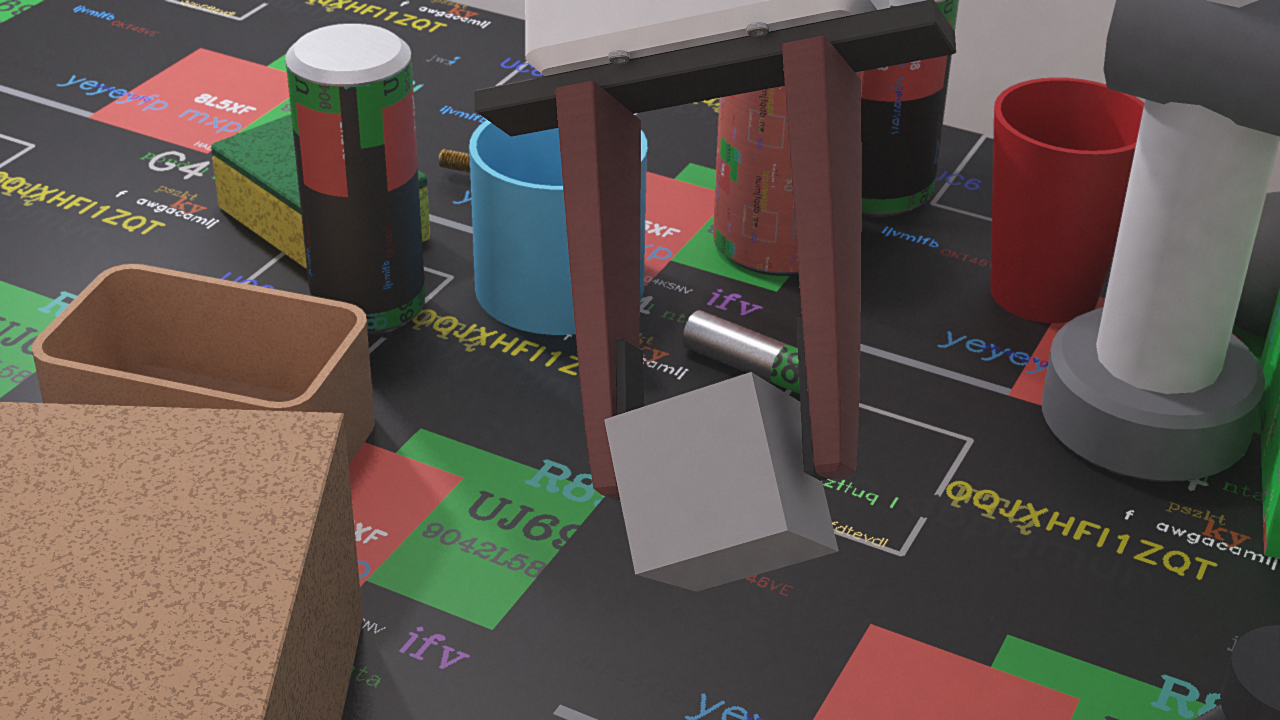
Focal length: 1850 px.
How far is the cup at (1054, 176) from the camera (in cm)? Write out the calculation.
Real span: about 11.3 cm
Opposite edges: (1026, 318), (1074, 78)
Span in pixels = sqrt((1074 - 1026)^2 + (318 - 78)^2) = 245 px
Depth = focal length * real span / span in pixels = 1850 * 11.3 / 245 = 85.3 cm
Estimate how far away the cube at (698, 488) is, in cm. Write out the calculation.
Real span: about 4.1 cm
Opposite edges: (622, 510), (802, 459)
Span in pixels = sqrt((802 - 622)^2 + (510 - 459)^2) = 187 px
Depth = focal length * real span / span in pixels = 1850 * 4.1 / 187 = 40.6 cm
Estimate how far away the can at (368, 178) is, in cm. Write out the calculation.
Real span: about 5.2 cm
Opposite edges: (298, 183), (417, 176)
Span in pixels = sqrt((417 - 298)^2 + (183 - 176)^2) = 119 px
Depth = focal length * real span / span in pixels = 1850 * 5.2 / 119 = 80.8 cm
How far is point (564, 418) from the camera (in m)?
0.797
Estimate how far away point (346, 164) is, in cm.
78.8
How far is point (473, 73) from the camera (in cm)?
105.9
